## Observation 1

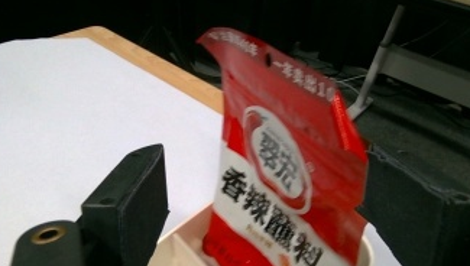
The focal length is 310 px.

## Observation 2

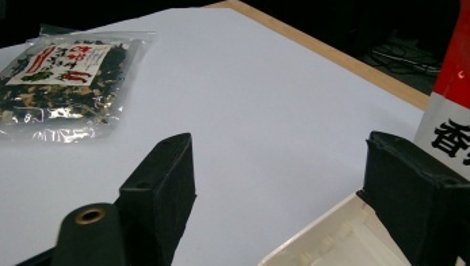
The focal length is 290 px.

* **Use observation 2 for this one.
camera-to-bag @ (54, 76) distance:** 404 mm
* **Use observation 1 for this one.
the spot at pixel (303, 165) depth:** 172 mm
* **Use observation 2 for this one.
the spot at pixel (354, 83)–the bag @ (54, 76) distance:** 425 mm
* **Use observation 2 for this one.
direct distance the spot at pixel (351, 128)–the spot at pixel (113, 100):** 309 mm
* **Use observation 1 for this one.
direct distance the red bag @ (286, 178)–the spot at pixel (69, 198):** 268 mm
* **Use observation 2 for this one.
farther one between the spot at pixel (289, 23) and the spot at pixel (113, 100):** the spot at pixel (289, 23)
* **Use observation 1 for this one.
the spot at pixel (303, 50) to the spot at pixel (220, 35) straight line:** 2163 mm
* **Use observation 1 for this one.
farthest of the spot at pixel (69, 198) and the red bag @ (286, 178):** the spot at pixel (69, 198)
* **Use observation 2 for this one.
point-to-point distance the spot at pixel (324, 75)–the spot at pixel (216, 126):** 205 mm
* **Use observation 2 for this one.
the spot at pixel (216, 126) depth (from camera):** 371 mm
